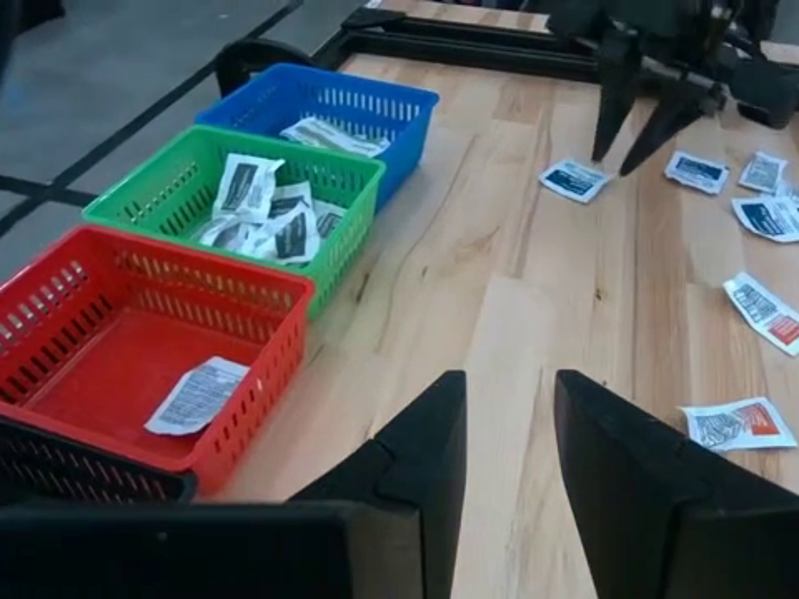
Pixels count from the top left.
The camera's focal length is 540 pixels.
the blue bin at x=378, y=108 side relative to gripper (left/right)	left
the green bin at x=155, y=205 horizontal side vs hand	left
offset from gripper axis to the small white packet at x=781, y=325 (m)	right: 0.19, down: 0.07
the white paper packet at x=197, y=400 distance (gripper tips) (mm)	236
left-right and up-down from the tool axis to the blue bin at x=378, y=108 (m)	left: 0.08, up: 0.06
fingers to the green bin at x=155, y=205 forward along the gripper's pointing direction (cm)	26
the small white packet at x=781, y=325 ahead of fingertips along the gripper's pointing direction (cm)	22
